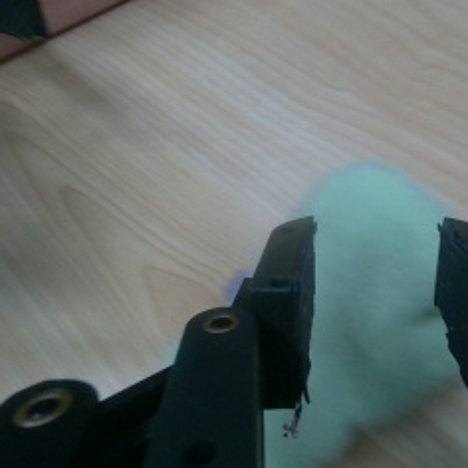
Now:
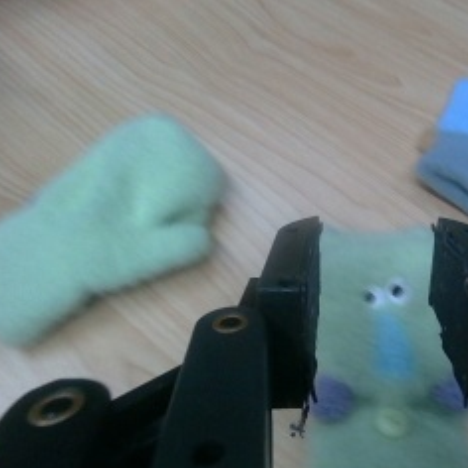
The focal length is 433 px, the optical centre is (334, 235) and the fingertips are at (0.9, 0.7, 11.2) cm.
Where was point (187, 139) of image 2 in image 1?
[416, 193]
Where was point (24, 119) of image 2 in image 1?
[181, 168]
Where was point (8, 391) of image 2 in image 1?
out of view
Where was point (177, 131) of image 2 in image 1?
[404, 184]
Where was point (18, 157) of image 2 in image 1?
[188, 221]
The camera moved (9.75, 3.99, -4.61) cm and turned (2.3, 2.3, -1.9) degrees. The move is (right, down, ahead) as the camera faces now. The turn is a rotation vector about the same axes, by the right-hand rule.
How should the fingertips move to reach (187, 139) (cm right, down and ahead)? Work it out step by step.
Same point in image 1: (416, 193)
Lens distortion: small
Corrected for the turn = (416, 193) rotated by (-2.3, -2.3, 1.9) degrees = (399, 213)
Shift in x = 399 - 187 = 212 px
Pixels from centre = 399 - 334 = 65 px
Depth = (focal length * move right - pixels from centre * move ahead) / shift = (433 * 9.75 - 65 * (-4.61)) / 212 = (4221.75 - (-299.65)) / 212 = 4521.4 / 212 = 21.3 cm
Right of the camera = (x - centre x) * depth / focal length = (187 - 334) * 21.3 / 433 = -7.2 cm
Down from the camera = (y - centre y) * depth / focal length = (139 - 235) * 21.3 / 433 = -4.7 cm
Offset = (right, down, depth) - fingertips = (-7.2, -4.7, 21.3) - (0.9, 0.7, 11.2) = (-8.1, -5.4, 10.1) cm
Between the fingers? no
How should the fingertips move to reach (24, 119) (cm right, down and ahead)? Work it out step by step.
Same point in image 1: (181, 168)
Lens distortion: small
Corrected for the turn = (181, 168) rotated by (-2.3, -2.3, 1.9) degrees = (164, 179)
Shift in x = 164 - 24 = 140 px
Pixels from centre = 164 - 334 = -170 px
Depth = (focal length * move right - pixels from centre * move ahead) / shift = (433 * 9.75 - (-170) * (-4.61)) / 140 = (4221.75 - 783.7) / 140 = 3438.05 / 140 = 24.6 cm
Right of the camera: about -17.8 cm
Down from the camera: about -6.6 cm
Offset = (right, down, depth) - fingertips = (-17.8, -6.6, 24.6) - (0.9, 0.7, 11.2) = (-18.7, -7.3, 13.4) cm
Between the fingers? no
